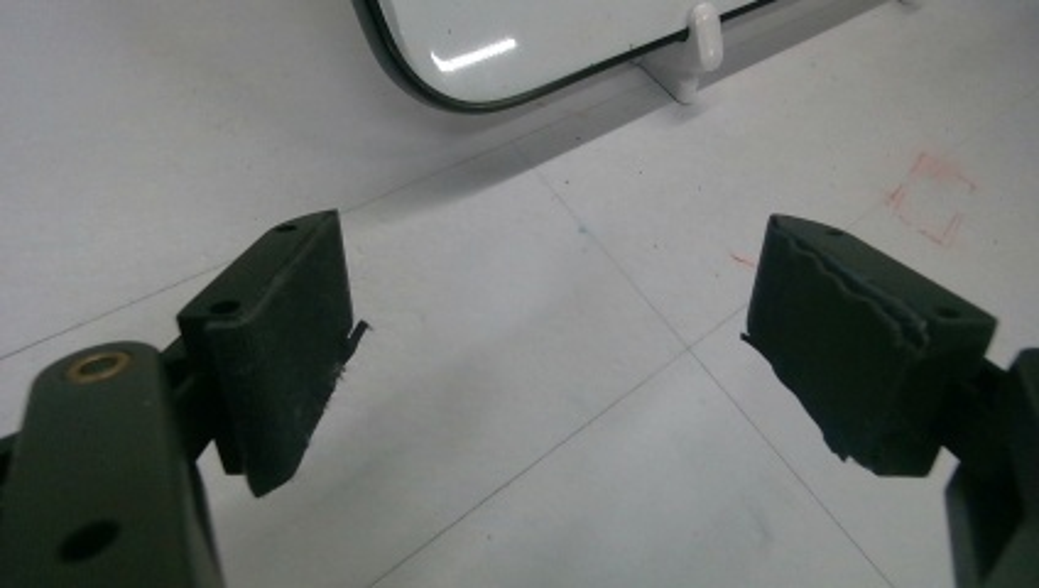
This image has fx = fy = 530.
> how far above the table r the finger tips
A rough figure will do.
The tips are 49 mm up.
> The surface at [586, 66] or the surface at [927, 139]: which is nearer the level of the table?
It's the surface at [927, 139].
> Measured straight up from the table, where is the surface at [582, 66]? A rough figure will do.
Its height is 29 mm.
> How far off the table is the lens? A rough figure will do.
It's 139 mm up.
